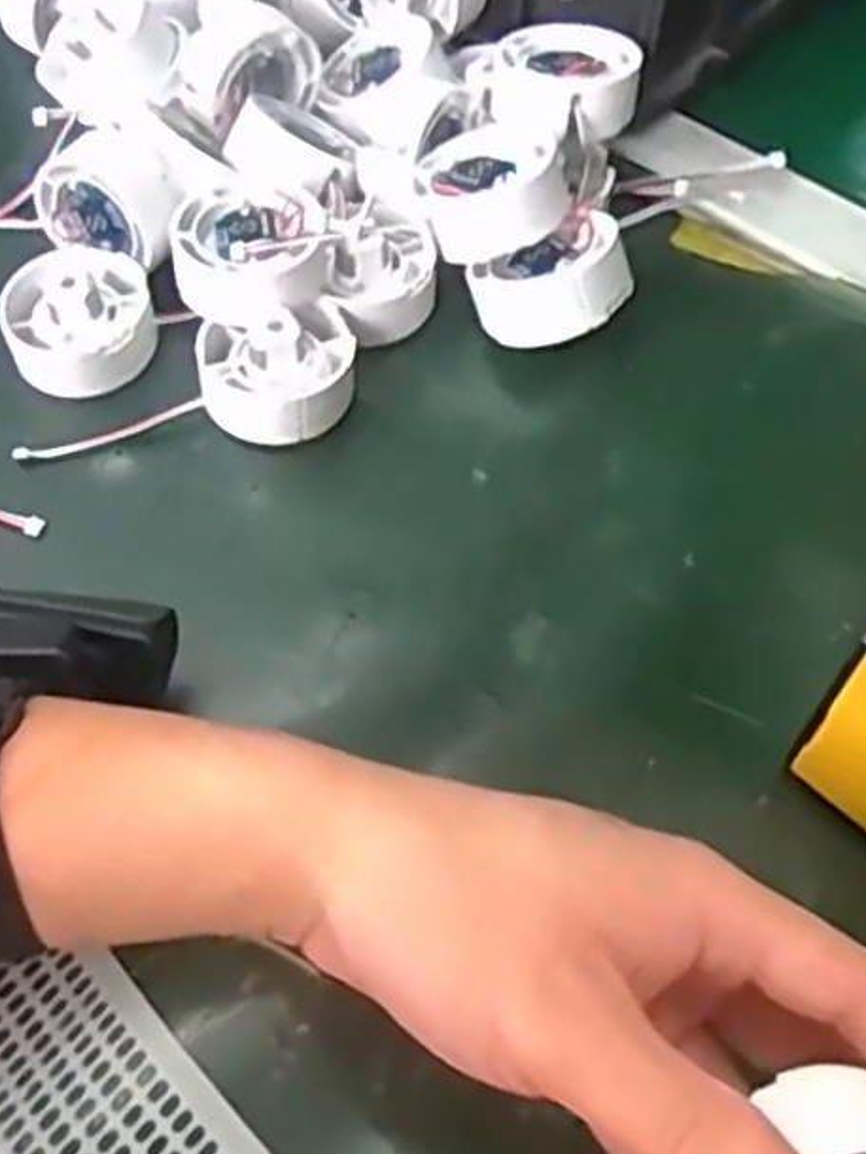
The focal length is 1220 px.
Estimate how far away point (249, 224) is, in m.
0.428
